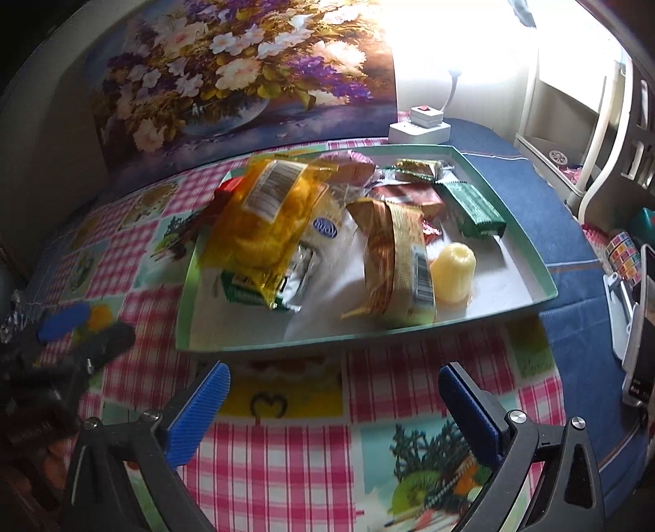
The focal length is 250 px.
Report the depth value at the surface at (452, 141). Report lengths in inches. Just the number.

13.3

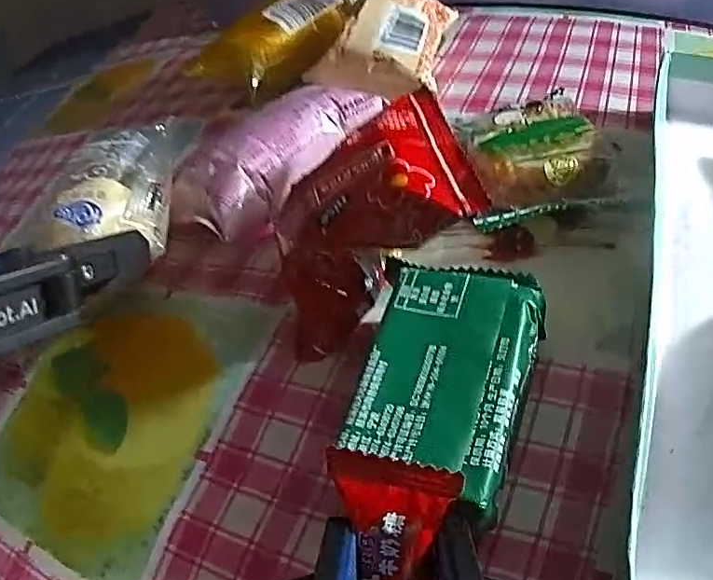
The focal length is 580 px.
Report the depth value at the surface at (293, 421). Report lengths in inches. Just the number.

7.1

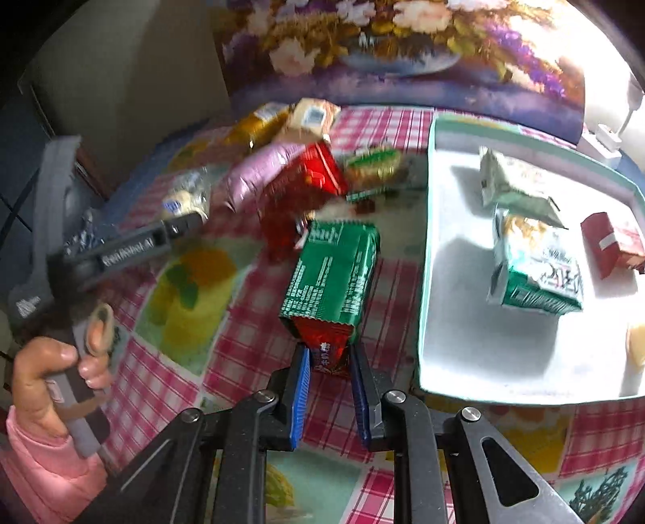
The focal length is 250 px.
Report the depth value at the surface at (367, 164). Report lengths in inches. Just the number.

7.3

